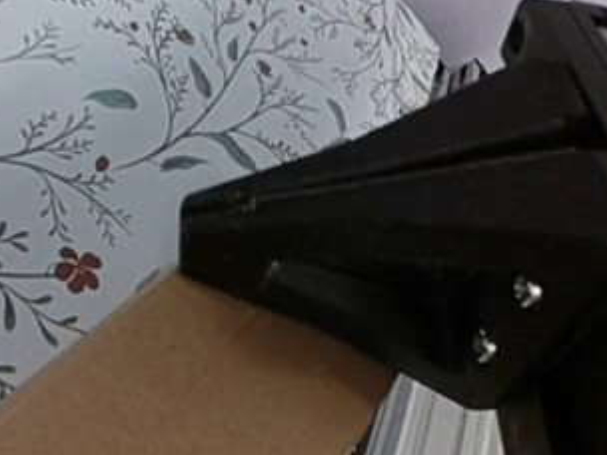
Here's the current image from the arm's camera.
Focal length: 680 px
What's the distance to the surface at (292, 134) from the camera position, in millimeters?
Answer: approximately 357 millimeters
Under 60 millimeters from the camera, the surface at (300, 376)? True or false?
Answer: false
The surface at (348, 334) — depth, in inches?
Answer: approximately 5.3 inches
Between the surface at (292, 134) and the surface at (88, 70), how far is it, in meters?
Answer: approximately 0.124 meters
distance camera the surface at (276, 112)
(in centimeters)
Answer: approximately 35.6 centimeters
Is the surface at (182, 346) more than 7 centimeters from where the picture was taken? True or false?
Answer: true
